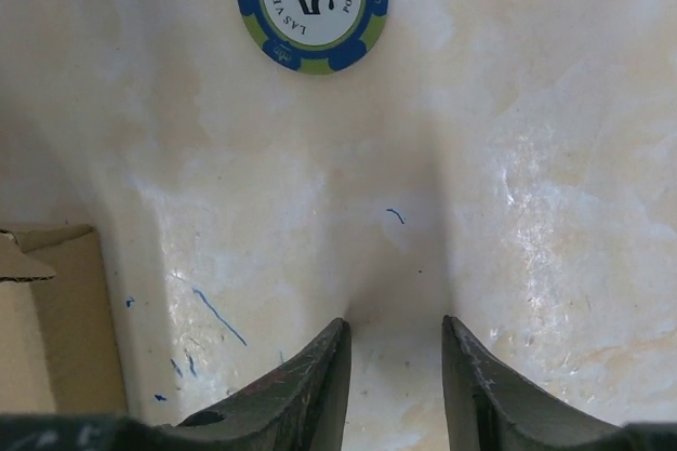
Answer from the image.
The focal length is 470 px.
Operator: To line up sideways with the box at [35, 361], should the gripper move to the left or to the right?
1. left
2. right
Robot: 1. left
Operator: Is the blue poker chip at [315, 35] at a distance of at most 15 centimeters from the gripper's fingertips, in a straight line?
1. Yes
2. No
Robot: 1. Yes
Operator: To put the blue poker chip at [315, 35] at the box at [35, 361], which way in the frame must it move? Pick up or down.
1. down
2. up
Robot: 1. down
